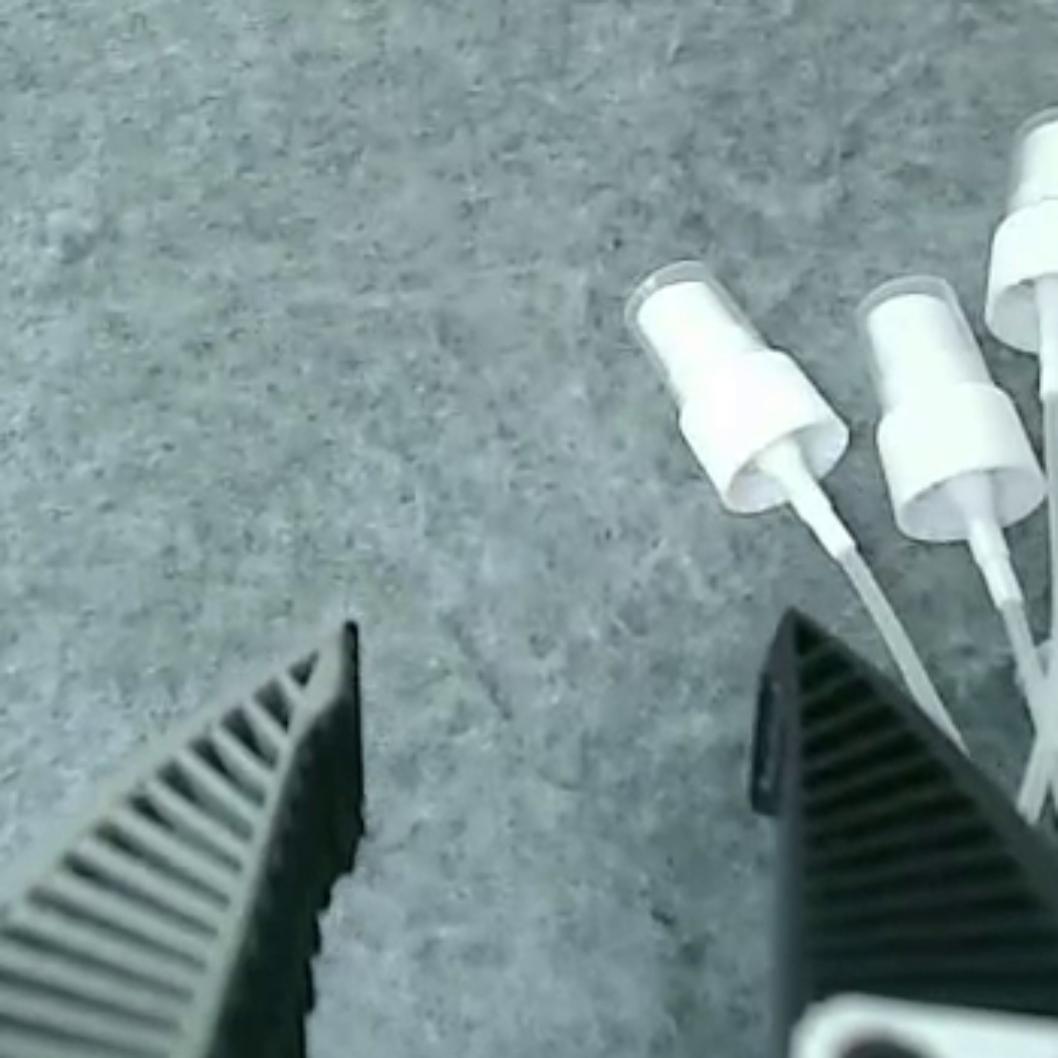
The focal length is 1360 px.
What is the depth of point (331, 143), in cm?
24.9
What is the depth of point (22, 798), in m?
0.207
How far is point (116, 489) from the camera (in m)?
0.226
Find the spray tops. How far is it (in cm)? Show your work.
Pixel: (965, 435)
Edge pixels: (879, 428), (1011, 397)
Span in the image = sqrt((1011 - 879)^2 + (428 - 397)^2) = 136 px
Real span: about 1.9 cm
Distance = focal length * real span / span in the image = 1360 * 1.9 / 136 = 19.0 cm
